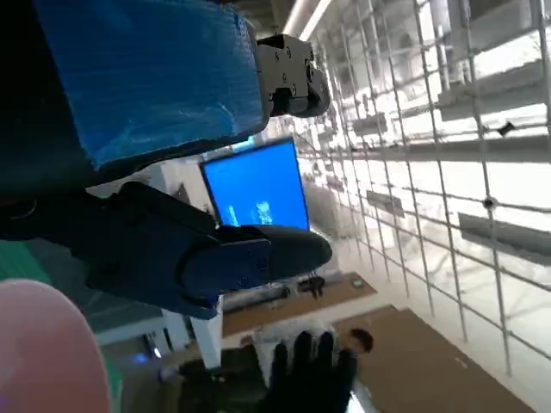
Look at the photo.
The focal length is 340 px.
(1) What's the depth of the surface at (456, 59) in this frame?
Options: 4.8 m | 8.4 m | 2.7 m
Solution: 2.7 m
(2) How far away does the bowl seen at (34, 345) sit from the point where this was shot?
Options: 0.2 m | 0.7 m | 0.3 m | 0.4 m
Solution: 0.3 m
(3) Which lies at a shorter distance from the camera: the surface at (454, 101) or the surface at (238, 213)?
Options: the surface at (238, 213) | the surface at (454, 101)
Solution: the surface at (238, 213)
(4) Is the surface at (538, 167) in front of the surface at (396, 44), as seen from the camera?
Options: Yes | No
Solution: Yes
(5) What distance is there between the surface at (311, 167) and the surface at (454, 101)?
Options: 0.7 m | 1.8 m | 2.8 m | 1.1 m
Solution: 2.8 m
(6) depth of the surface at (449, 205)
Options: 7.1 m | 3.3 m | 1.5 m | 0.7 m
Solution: 3.3 m
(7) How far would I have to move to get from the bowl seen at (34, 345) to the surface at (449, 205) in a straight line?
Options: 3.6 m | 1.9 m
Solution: 3.6 m
